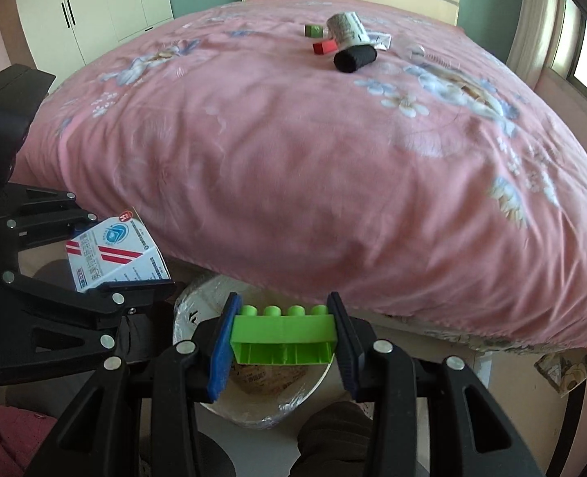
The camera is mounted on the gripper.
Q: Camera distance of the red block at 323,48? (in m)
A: 0.32 metres
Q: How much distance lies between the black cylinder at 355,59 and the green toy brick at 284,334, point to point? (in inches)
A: 12 inches
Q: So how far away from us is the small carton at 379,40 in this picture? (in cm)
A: 35 centimetres
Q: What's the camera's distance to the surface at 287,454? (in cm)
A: 44 centimetres
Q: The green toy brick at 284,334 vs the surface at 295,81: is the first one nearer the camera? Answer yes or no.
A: yes
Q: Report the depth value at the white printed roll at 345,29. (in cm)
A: 25 centimetres
